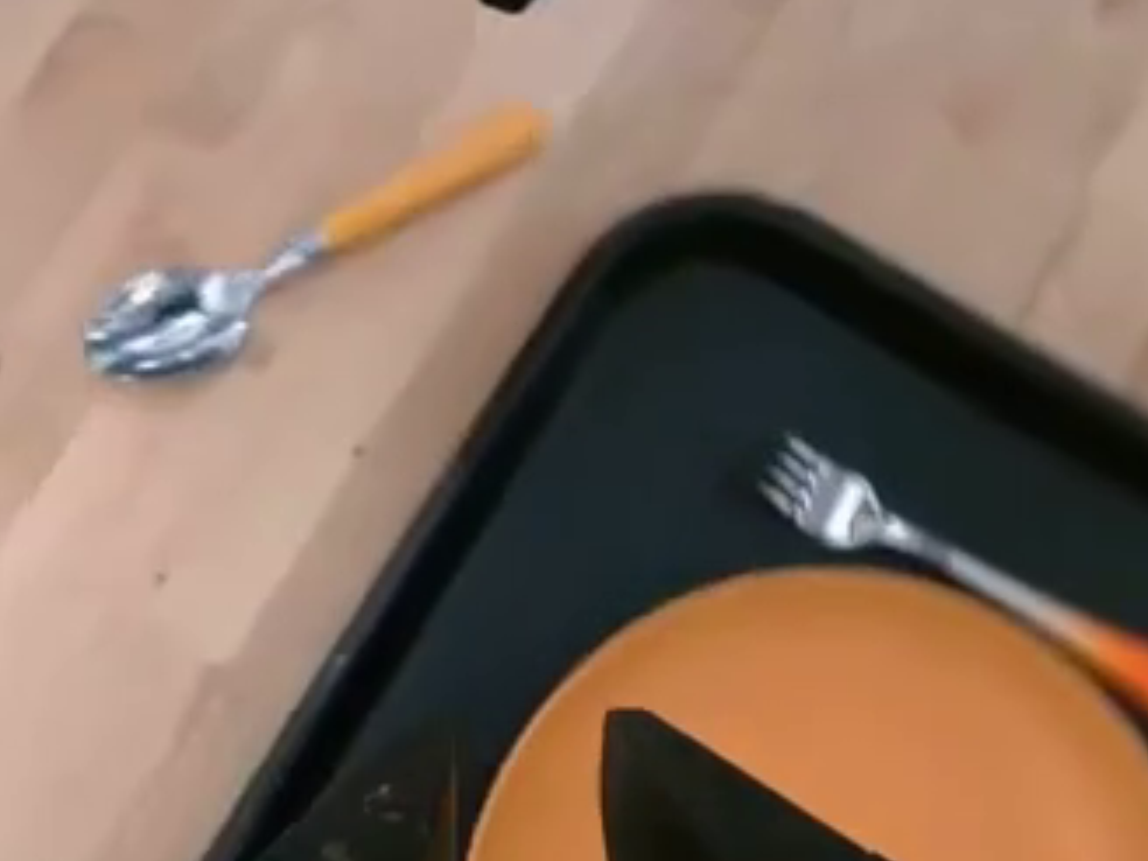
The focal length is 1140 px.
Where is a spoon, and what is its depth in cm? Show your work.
Pixel: (166, 327)
Edge pixels: (87, 359), (512, 167)
Apparent size = √((512 - 87)² + (359 - 167)²) = 466 px
Actual size ≈ 17.5 cm
Distance from the camera = focal length · actual size / apparent size = 1140 · 17.5 / 466 = 42.8 cm
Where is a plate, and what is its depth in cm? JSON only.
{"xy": [852, 680], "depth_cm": 40.1}
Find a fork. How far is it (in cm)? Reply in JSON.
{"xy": [820, 491], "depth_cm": 41.8}
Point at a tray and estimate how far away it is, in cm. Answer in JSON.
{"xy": [736, 327], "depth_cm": 42.8}
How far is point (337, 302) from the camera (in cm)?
42.4
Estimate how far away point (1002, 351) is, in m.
0.414
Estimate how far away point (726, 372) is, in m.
0.425
